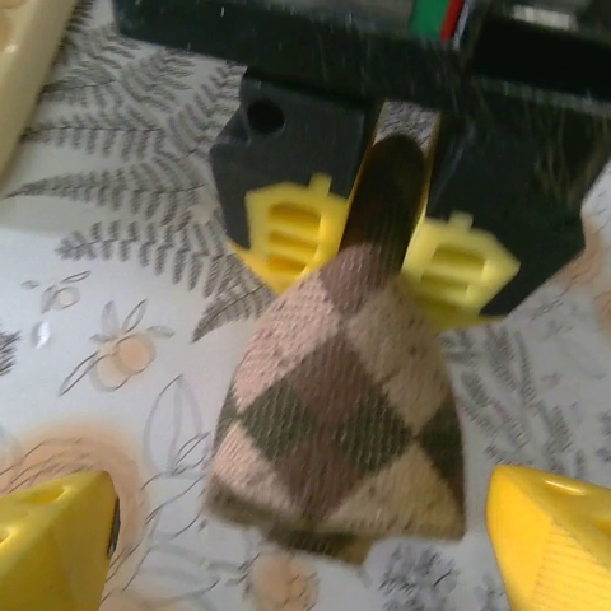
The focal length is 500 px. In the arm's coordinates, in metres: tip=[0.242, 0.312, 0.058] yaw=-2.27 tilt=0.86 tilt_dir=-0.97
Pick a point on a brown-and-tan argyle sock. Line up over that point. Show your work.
Brown-and-tan argyle sock: at (336, 458)
Where the gripper would land: (302, 494)
Gap right in the picture ≈ 0.006 m
Gap up in the picture ≈ 0.007 m
Picture right, in the arm's axes = (cos(yaw), sin(yaw)) = (cos(-2.27), sin(-2.27)) = (-0.644, -0.765)
Picture up, in the arm's axes = (-sin(yaw), cos(yaw)) = (0.765, -0.644)
Move = gap right · picture right + gap up · picture up = 0.006 · (-0.644, -0.765) + 0.007 · (0.765, -0.644) = (0.001, -0.009) m
Target = tip + move = (0.242, 0.312) + (0.001, -0.009) = (0.243, 0.303) m
Distance to move = √(0.001² + (-0.009)²) = 0.009 m
Lined up before the move (within 0.02 m)? 0.009 < 0.02, so yes
